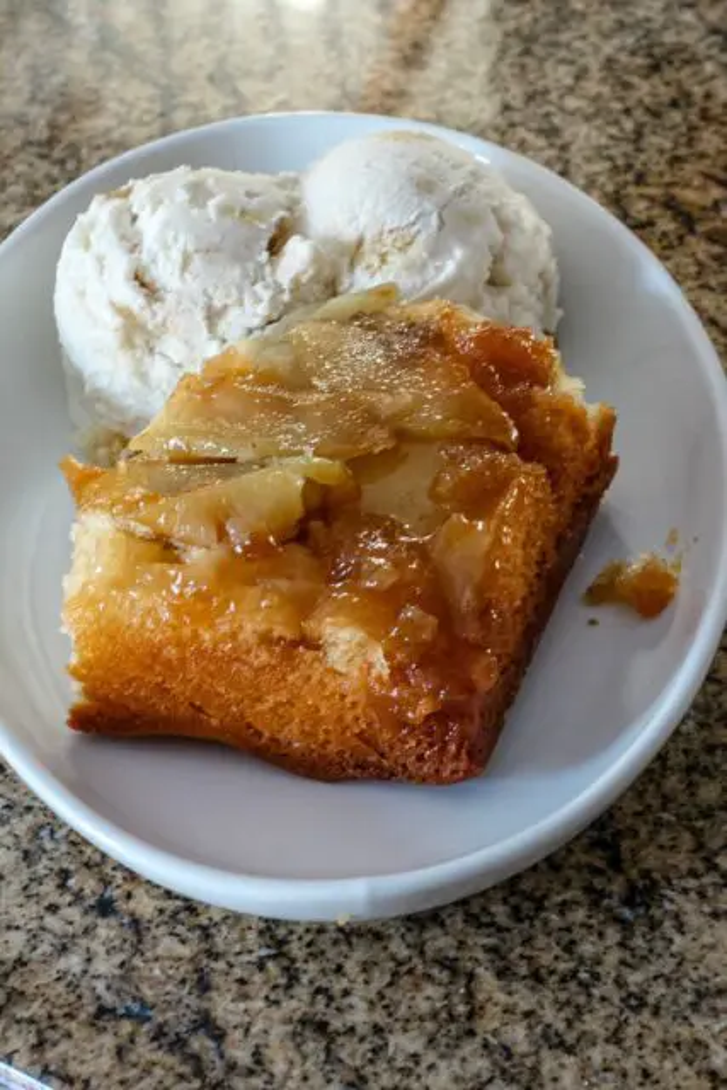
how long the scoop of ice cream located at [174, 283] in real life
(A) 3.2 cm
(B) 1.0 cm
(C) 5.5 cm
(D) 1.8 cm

(C)

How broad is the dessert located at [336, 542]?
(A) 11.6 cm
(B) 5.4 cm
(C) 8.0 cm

(C)

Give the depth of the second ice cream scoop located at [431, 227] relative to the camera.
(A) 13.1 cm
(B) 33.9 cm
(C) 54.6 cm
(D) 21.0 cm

(B)

